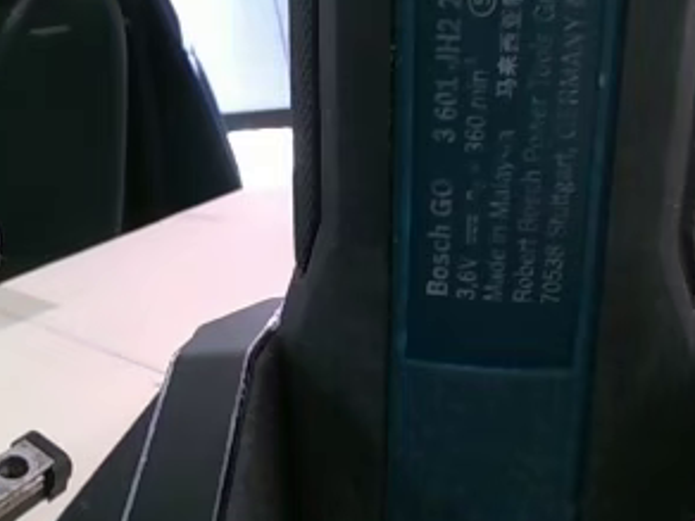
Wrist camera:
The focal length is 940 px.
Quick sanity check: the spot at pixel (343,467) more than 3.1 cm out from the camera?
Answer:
Yes
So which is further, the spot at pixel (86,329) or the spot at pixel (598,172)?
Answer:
The spot at pixel (86,329)
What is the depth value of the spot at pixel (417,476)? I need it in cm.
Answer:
7.4 cm
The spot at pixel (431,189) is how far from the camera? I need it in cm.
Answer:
6.7 cm
